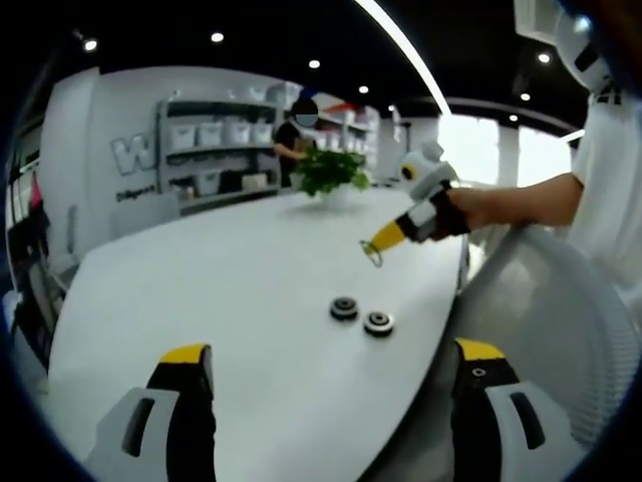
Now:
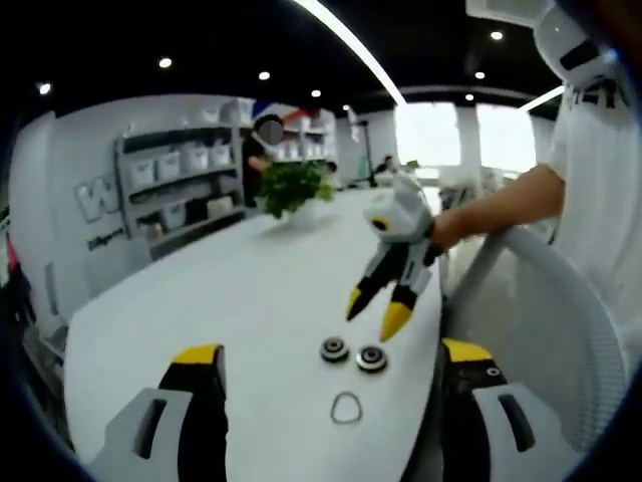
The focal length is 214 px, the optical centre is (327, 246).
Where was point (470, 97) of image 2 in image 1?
[514, 119]
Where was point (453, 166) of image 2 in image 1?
[489, 184]
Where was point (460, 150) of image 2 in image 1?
[498, 170]
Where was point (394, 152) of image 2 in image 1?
hidden
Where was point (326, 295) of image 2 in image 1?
[346, 266]
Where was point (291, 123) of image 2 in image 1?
[336, 114]
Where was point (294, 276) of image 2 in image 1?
[318, 246]
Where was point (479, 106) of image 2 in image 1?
[522, 129]
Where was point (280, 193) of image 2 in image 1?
[317, 172]
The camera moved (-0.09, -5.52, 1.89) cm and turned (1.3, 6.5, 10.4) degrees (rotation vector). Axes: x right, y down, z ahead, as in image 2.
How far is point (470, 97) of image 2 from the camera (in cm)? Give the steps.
Match in image 1: (514, 119)
Lens distortion: too large to triangulate
Estimated depth ≈ 315.4 cm
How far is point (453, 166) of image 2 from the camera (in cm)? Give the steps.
Match in image 1: (489, 184)
Lens distortion: too large to triangulate
Estimated depth ≈ 400.5 cm
